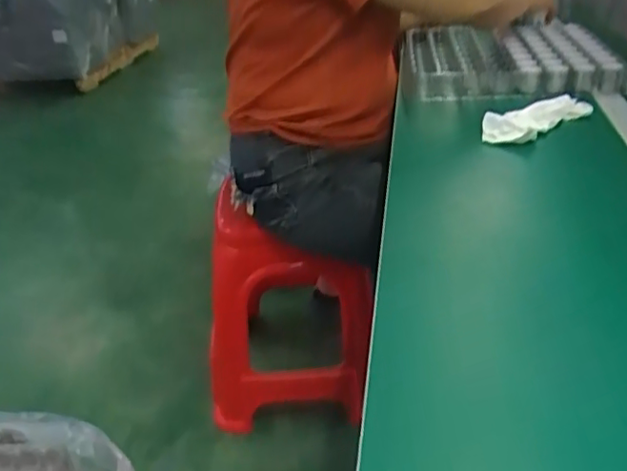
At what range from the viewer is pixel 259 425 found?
52.20 inches

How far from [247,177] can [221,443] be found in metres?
0.606

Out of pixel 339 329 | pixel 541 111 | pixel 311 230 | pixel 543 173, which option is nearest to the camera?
pixel 543 173

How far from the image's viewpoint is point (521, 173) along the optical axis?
2.560 feet

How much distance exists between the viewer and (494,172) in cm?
78.3

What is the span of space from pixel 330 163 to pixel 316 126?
0.086 meters

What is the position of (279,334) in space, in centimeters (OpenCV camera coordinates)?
(-8.1, 23.7, 147.7)

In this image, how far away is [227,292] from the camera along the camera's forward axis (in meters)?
1.309

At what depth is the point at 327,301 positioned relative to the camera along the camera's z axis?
4.406 feet

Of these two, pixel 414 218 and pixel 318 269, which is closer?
pixel 414 218

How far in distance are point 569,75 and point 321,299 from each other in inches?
26.63

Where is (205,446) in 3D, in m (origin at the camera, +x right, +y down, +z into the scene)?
(-0.230, 0.448, 1.306)

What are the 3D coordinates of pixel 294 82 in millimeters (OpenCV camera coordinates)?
(-28, -232, 935)

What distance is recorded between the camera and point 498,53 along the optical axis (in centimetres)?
104.1

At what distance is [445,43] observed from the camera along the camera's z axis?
115.6 centimetres

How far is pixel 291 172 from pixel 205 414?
0.645m

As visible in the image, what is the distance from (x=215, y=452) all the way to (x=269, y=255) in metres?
0.452

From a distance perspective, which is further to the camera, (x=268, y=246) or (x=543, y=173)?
(x=268, y=246)

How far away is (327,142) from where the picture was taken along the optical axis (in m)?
1.042

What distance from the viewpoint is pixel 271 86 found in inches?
38.47

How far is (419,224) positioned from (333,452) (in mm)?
622

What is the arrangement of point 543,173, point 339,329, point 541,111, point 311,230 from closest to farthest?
point 543,173
point 541,111
point 311,230
point 339,329

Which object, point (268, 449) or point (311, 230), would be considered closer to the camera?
point (311, 230)
